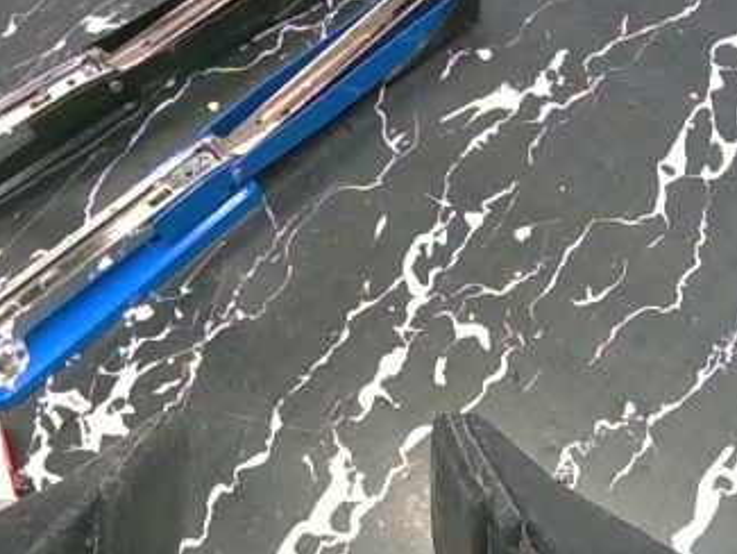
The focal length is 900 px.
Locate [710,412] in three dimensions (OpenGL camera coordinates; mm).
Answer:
(128, -51, -333)

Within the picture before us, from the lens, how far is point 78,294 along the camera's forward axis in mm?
377

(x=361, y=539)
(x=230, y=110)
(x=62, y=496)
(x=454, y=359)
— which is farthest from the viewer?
(x=230, y=110)

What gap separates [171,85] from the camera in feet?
1.396

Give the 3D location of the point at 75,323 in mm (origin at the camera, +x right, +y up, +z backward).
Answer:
(-124, -20, -375)

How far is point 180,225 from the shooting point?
1.240 ft

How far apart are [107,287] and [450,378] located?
15.0 centimetres

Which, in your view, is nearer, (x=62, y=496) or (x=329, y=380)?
(x=62, y=496)

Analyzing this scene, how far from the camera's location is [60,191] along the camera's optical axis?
41.2 centimetres

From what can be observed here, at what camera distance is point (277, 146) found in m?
0.383

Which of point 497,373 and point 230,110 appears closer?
point 497,373

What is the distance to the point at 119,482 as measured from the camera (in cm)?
10.4

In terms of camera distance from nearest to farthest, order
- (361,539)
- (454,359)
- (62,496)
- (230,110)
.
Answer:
(62,496), (361,539), (454,359), (230,110)

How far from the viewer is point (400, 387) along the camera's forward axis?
35.3 cm

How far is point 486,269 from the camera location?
0.368 m

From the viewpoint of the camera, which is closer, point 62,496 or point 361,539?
point 62,496

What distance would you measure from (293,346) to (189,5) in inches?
6.49

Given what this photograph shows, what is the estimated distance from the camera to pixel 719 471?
1.063 feet

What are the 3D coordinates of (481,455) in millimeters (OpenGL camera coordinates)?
(15, -24, -117)

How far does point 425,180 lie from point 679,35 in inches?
5.12

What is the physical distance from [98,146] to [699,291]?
272 mm

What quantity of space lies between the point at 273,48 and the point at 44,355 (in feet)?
0.577

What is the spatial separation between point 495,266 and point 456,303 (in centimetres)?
2.2
